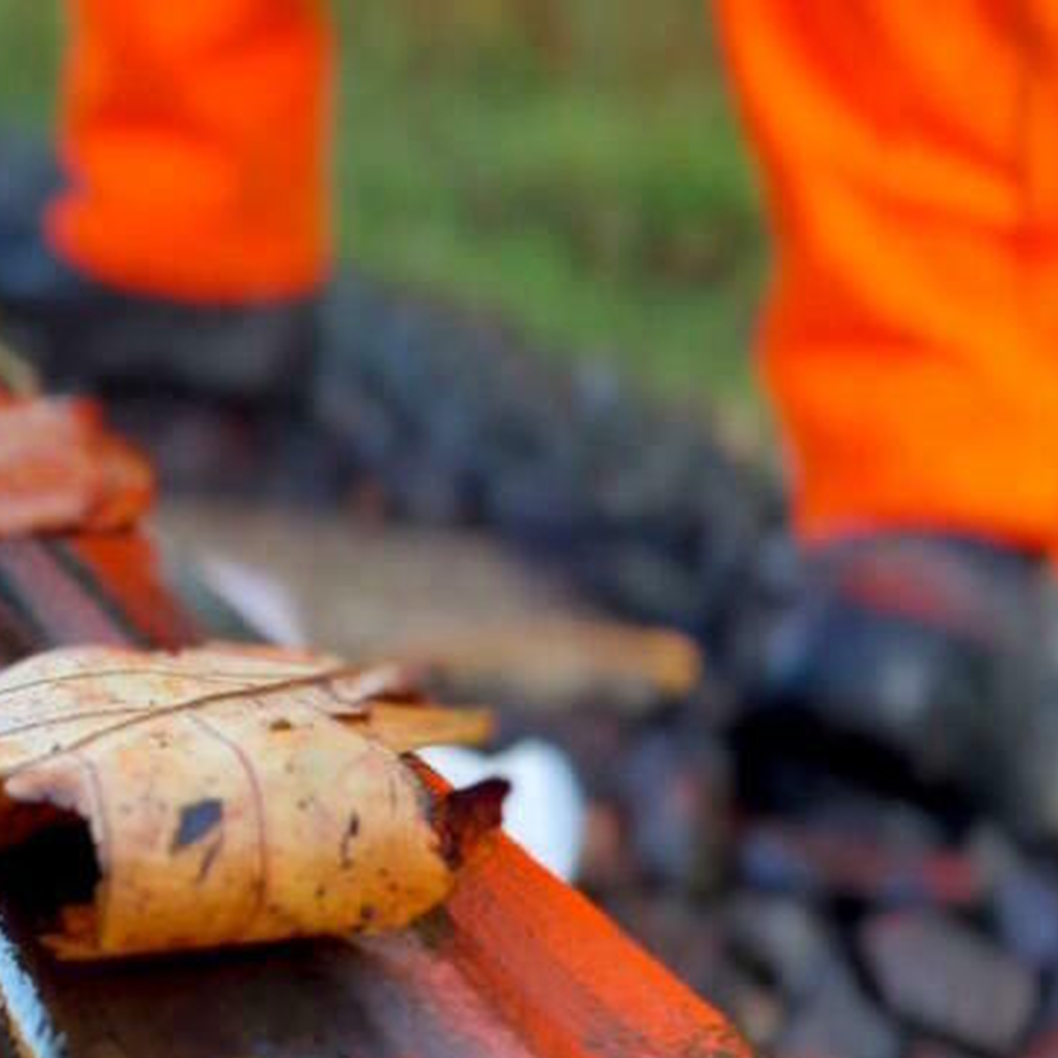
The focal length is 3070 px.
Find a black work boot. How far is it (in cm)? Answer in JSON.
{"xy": [907, 678], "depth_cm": 110.9}
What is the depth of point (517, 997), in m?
0.655
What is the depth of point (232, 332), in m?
1.504
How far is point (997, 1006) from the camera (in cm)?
95.3
